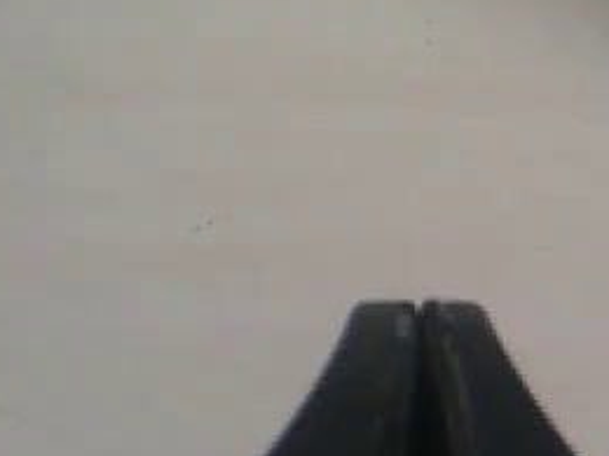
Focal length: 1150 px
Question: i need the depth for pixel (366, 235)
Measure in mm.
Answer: 382 mm

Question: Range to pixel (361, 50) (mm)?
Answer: 459 mm

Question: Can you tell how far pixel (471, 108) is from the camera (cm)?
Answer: 43.4 cm

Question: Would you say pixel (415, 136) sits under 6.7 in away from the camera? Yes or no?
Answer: no

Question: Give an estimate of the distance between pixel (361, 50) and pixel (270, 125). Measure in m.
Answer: 0.061 m

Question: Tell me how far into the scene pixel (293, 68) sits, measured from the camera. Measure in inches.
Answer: 17.6 in

